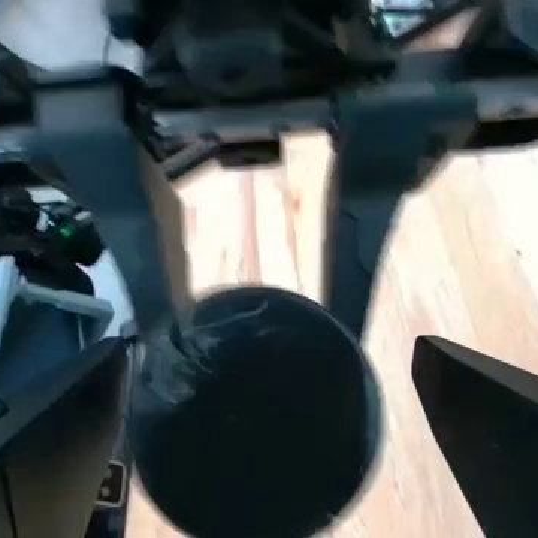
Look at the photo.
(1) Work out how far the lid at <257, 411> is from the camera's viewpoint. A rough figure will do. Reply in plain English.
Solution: It's 8 centimeters away.
